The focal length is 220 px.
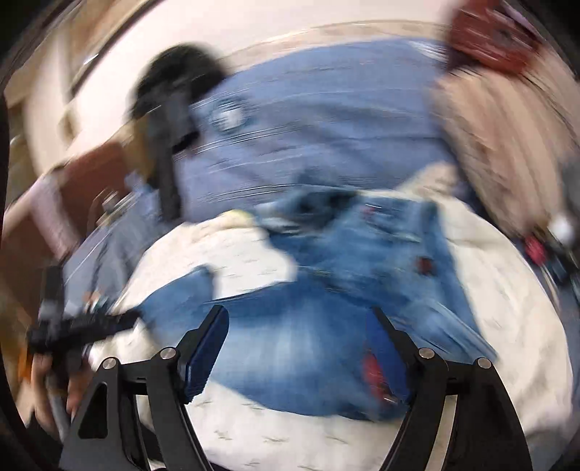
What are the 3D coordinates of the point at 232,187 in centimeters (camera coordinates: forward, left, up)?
(56.0, 16.0, 15.6)

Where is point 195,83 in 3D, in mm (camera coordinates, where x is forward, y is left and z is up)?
(489, 296, 493)

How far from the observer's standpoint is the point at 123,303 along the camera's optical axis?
1.378ft

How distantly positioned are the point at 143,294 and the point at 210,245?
0.208 metres

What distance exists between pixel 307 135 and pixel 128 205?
2.394 feet

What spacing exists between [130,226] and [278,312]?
0.696 m

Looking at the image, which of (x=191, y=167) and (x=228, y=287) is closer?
(x=228, y=287)

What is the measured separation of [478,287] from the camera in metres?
0.210

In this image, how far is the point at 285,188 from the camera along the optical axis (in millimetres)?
514

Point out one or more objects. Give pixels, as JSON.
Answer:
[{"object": "pants", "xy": [319, 319]}, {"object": "striped beige pillow", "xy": [500, 137]}, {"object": "blanket", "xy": [508, 308]}]

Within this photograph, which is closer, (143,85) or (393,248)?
(393,248)

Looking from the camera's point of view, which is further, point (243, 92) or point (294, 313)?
point (243, 92)

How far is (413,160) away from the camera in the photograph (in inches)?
15.36

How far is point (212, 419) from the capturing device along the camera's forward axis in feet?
0.643

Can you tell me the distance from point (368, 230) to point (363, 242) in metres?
0.029

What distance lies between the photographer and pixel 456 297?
21.7 centimetres

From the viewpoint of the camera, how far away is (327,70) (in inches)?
15.17

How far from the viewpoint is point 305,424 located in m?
0.173
